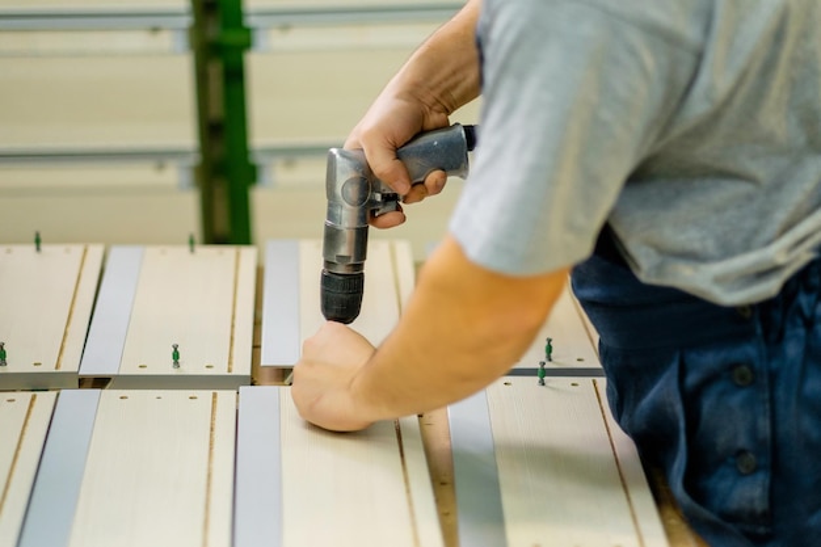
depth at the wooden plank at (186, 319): 1.96 m
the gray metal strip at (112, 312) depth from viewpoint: 1.97 m
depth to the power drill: 1.84 m
